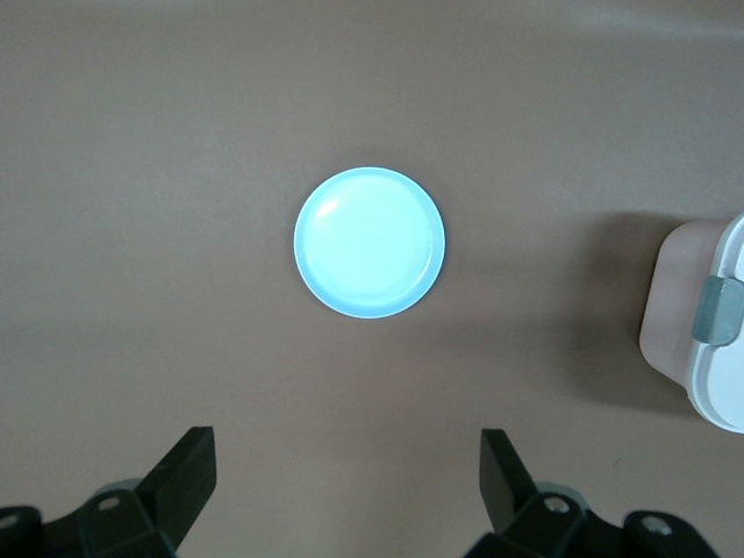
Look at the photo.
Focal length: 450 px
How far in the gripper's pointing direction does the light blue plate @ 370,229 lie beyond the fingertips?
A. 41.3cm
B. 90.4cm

A

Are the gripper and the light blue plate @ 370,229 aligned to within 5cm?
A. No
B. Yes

A

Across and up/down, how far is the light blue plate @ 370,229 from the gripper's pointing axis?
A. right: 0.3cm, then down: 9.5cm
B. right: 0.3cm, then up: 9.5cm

B

